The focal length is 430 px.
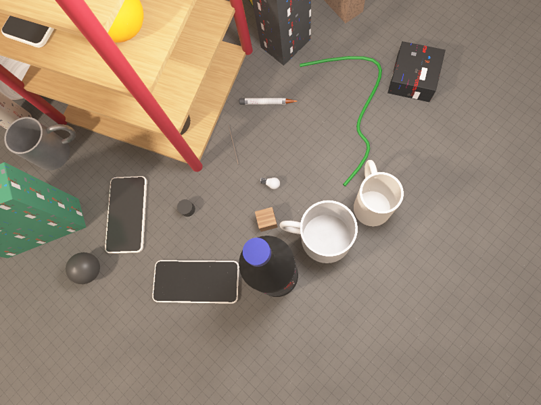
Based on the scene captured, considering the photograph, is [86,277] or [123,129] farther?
[123,129]

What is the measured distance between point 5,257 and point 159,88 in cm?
43.8

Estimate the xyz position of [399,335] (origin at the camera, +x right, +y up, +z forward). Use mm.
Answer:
(215, -222, 713)

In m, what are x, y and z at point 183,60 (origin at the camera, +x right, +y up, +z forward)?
(-0.147, 0.241, 0.724)

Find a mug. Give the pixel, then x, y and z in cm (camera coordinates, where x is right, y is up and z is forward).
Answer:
(325, 231), at (9.9, -5.1, 76.5)

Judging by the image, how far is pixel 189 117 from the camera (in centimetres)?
82.9

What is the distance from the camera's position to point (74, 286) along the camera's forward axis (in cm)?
78.4

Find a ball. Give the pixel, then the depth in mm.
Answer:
[82,268], 736 mm

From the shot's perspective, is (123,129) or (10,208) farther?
(123,129)

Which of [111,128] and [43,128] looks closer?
[43,128]

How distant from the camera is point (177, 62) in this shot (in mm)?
724

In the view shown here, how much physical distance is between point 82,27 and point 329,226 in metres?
0.505

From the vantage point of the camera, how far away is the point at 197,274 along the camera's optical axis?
0.761 metres

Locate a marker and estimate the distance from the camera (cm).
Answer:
(265, 100), 83.2 cm

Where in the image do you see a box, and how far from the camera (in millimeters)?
[33,212], 671 millimeters

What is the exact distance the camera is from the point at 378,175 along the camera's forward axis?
27.08 inches

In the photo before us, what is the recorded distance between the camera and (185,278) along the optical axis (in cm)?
76.1

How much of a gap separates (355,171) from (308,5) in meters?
0.312

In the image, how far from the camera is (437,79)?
2.541 ft

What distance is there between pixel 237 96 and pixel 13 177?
42.3 cm

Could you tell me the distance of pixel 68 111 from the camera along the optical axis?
0.868m
